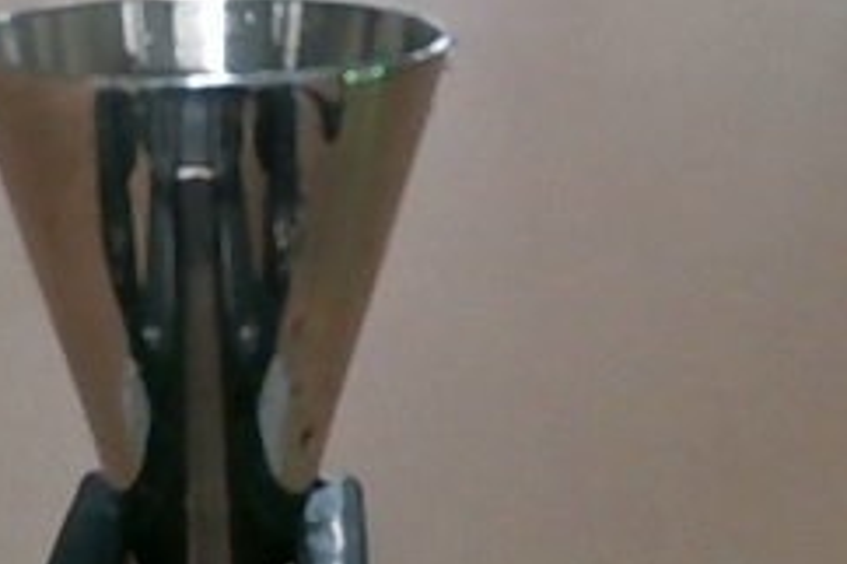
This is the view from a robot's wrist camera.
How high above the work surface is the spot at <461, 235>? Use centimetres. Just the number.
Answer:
0.0
